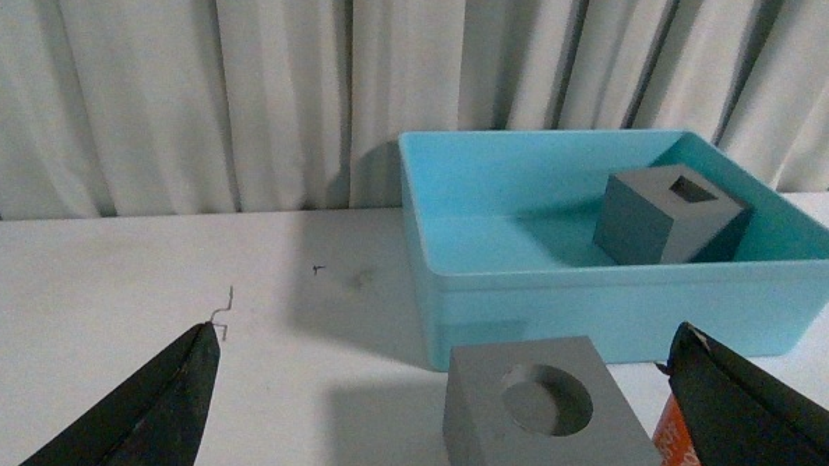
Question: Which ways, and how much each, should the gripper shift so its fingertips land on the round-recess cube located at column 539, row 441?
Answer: Right 0.072 meters / down 0.175 meters / forward 0.110 meters

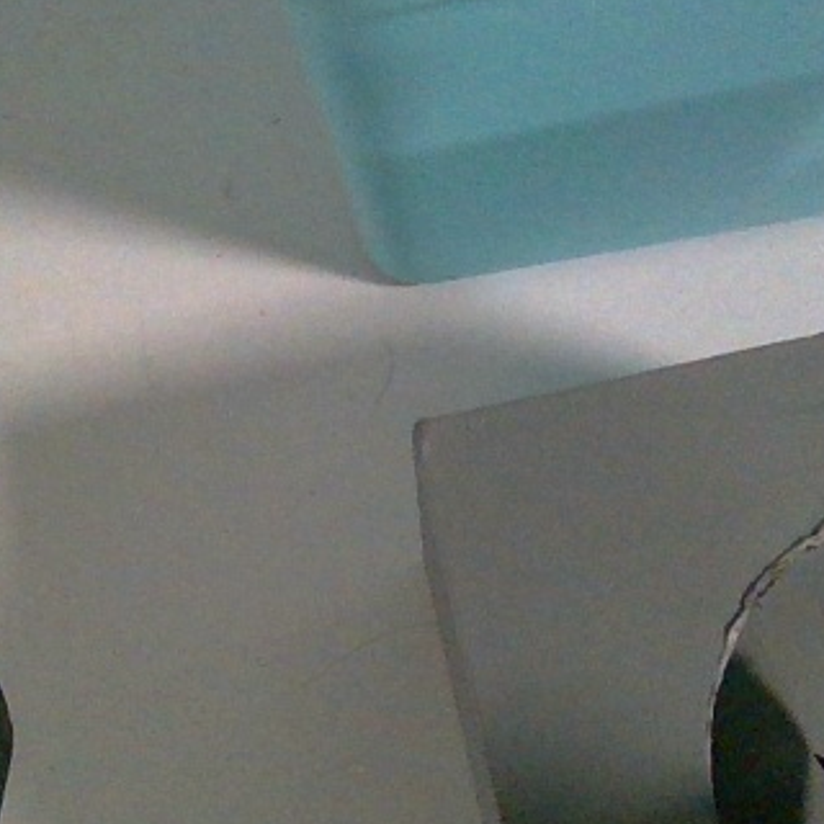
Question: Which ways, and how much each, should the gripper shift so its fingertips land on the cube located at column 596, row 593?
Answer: Right 0.019 meters / up 0.010 meters / forward 0.004 meters

